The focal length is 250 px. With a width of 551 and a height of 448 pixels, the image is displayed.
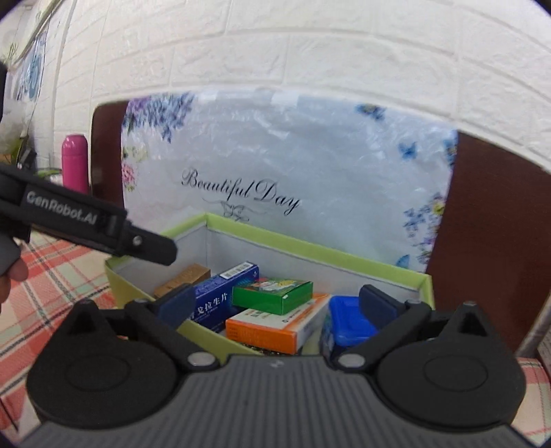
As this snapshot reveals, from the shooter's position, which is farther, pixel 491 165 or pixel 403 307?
pixel 491 165

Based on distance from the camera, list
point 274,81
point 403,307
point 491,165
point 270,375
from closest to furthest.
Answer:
1. point 270,375
2. point 403,307
3. point 491,165
4. point 274,81

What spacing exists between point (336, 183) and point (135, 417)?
0.837 feet

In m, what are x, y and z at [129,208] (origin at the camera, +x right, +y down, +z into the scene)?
(-0.266, -0.026, 0.411)

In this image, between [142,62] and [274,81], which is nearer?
[274,81]

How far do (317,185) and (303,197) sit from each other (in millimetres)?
21

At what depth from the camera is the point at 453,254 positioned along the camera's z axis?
8.88 inches

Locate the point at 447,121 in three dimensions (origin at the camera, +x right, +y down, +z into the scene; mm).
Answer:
(182, -108, 212)

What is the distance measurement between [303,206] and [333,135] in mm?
84

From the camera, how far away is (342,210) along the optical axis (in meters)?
0.263

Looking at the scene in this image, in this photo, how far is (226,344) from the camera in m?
0.140

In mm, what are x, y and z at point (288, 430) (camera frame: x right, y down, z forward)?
(2, 38, 35)

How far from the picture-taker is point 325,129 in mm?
248

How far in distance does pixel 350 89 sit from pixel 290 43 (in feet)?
0.308

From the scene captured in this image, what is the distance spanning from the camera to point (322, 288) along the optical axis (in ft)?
0.908

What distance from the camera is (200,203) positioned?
0.338m

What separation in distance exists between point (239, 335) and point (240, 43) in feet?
1.119

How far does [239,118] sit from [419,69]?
0.215m

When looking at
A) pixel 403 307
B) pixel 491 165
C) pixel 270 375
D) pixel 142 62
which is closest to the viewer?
pixel 270 375

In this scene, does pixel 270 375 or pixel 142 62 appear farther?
pixel 142 62

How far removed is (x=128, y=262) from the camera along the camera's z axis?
0.706 feet

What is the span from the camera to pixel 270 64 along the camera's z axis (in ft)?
0.890

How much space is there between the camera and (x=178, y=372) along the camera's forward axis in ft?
0.169
